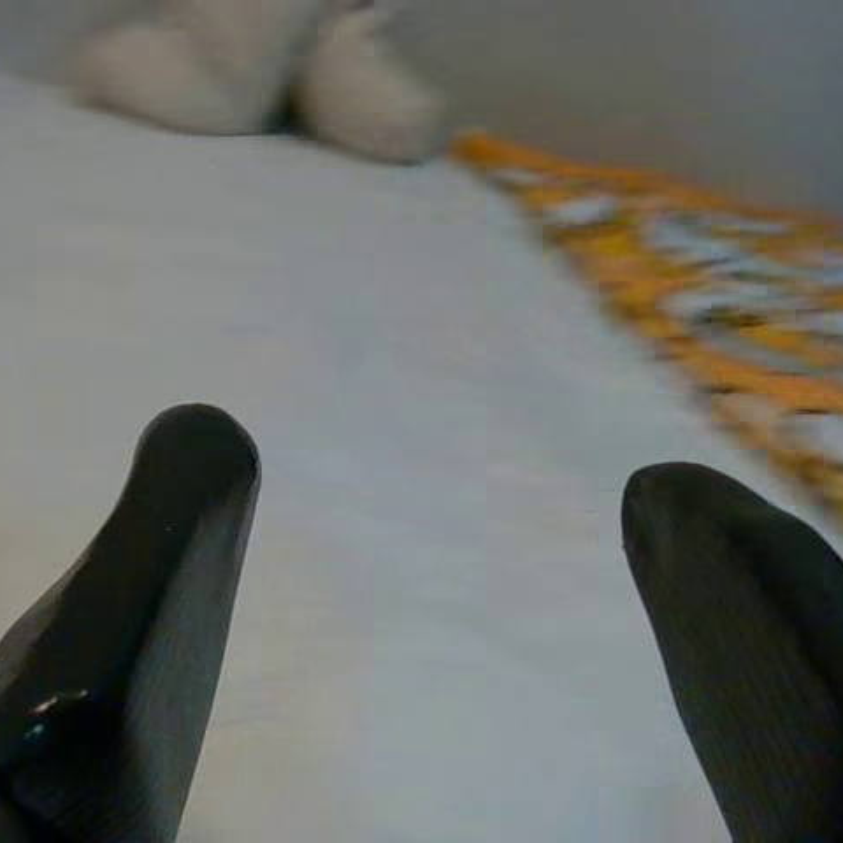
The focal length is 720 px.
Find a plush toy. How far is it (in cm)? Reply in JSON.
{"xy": [208, 65], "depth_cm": 87.0}
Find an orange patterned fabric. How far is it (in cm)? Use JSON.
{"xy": [715, 299], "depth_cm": 72.5}
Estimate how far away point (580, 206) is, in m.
0.869
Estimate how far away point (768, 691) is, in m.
0.069
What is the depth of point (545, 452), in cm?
41.5
